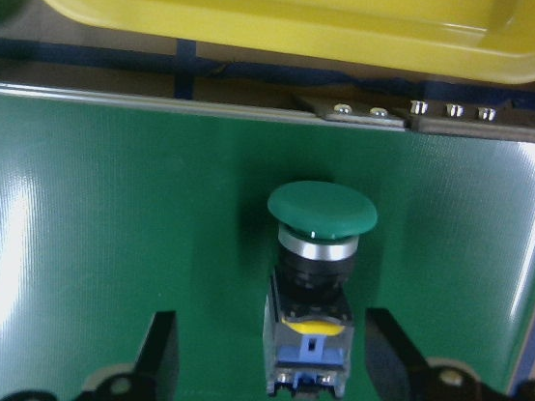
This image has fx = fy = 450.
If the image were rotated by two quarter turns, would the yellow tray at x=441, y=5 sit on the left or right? left
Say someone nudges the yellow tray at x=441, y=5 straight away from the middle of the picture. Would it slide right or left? right
